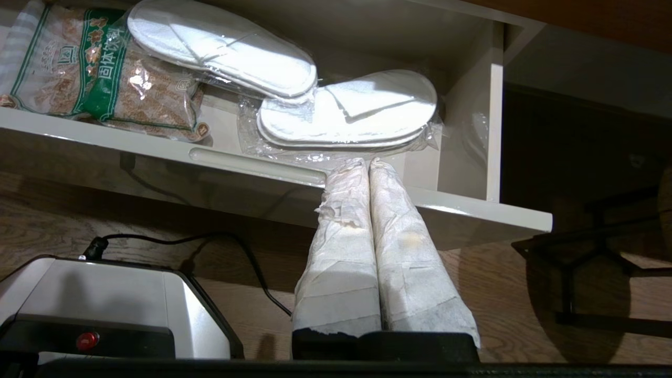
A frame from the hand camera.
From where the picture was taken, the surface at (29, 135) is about twenty-nine centimetres away.
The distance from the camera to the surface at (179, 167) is thirty-one centimetres.
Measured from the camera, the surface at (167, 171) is thirty-three centimetres away.
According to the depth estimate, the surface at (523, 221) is thirty-two centimetres from the camera.
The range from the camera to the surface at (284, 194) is thirty-four centimetres.
